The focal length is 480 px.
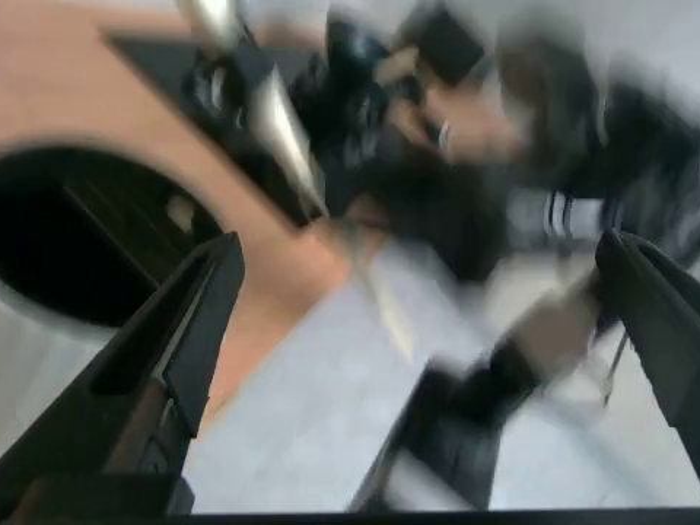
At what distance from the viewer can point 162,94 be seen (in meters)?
0.740

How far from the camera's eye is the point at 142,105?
0.692 m

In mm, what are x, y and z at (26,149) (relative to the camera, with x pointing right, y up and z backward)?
(-166, 58, -257)

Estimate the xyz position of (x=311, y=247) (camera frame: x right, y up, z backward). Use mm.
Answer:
(-58, 25, -757)

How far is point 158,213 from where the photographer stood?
0.296 m

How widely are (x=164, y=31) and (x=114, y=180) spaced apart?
0.693 m

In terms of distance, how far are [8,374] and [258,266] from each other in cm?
40.4

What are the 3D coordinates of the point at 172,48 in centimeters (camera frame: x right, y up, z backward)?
(-30.0, 36.6, -83.6)

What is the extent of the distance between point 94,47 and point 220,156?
22.6 cm

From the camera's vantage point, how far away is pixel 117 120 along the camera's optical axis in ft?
2.103

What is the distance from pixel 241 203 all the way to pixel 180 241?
0.422 m

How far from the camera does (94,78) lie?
0.662m

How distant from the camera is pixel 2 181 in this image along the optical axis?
243 millimetres

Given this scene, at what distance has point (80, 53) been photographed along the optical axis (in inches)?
26.64

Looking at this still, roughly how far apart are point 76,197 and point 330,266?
0.508 metres

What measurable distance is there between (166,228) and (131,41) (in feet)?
2.044

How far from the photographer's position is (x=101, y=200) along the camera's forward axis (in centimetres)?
27.6

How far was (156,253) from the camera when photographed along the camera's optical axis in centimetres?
27.9
